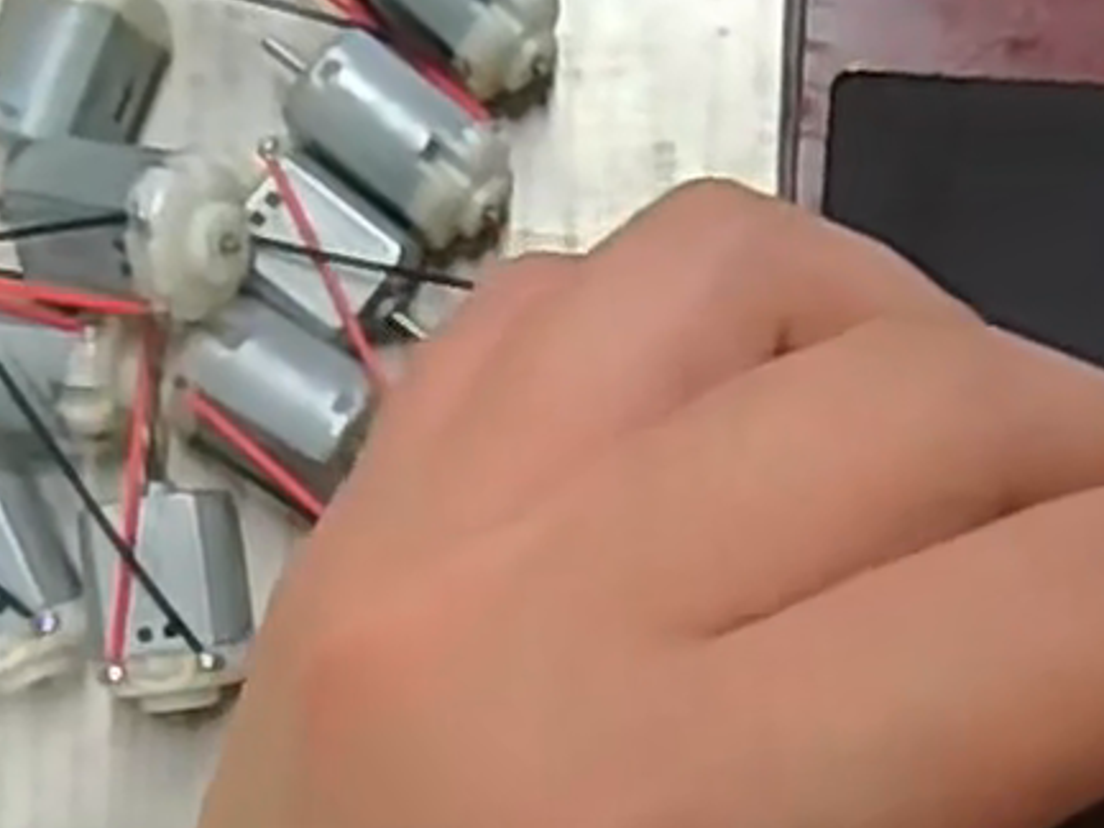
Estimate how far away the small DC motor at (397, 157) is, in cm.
23.7
